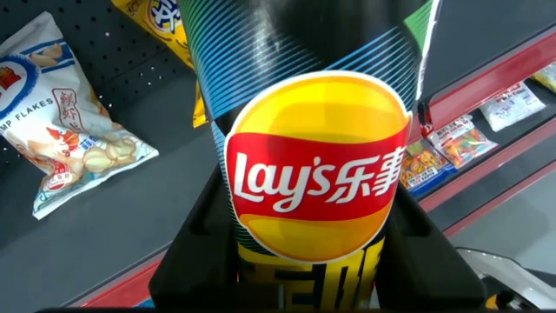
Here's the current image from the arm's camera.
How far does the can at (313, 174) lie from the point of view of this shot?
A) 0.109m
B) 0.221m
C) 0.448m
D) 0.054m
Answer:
D
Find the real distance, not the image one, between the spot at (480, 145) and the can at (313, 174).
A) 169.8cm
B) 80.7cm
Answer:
B
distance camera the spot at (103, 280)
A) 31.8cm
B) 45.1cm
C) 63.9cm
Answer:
A
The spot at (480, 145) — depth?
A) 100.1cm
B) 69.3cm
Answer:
B
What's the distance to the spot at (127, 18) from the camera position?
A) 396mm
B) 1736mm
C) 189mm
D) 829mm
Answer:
A
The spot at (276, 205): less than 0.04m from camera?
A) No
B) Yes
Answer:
A
